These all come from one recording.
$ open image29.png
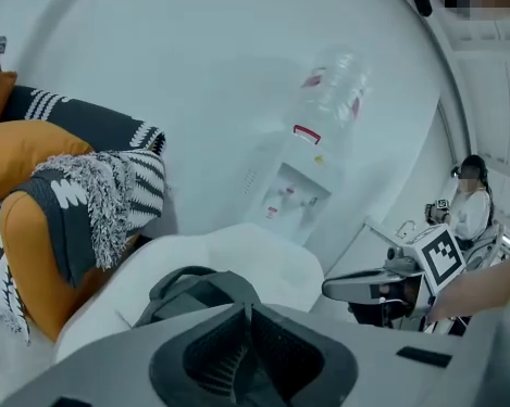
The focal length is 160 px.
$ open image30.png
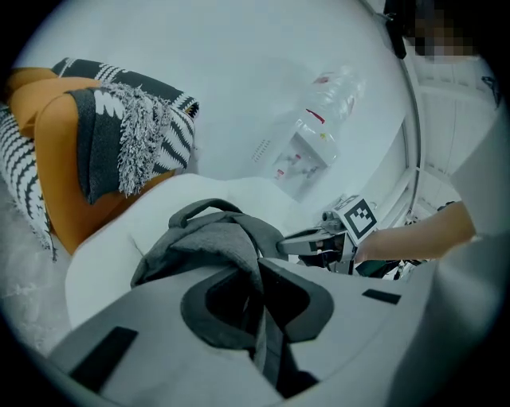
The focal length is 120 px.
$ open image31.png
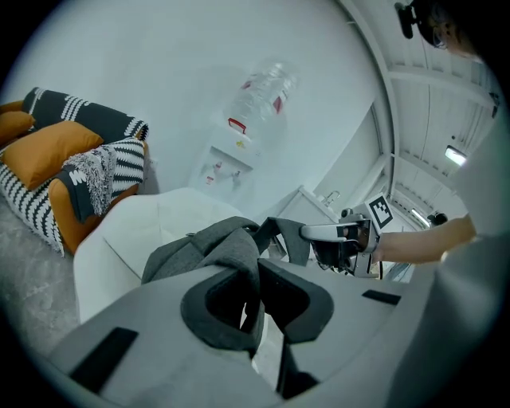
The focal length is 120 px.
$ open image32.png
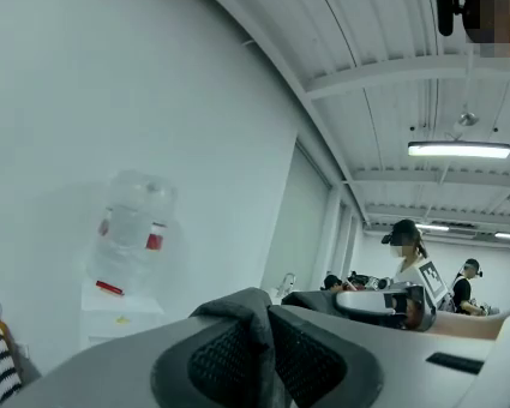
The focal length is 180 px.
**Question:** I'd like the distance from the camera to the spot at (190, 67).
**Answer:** 100.4 cm

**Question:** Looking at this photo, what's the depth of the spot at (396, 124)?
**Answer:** 179.9 cm

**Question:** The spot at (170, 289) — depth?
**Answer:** 93.1 cm

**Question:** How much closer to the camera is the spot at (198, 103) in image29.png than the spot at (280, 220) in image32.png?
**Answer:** 132.4 cm

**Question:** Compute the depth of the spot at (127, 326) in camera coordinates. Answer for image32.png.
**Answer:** 48.3 cm

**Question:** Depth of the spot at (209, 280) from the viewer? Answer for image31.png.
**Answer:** 6.8 cm

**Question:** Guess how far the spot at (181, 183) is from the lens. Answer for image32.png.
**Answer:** 100.7 cm

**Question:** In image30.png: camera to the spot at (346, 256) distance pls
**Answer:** 16.3 cm

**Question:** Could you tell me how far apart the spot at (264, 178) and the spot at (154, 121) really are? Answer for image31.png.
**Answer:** 97.7 cm

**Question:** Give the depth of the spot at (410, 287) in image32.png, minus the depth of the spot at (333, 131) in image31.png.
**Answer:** -84.9 cm

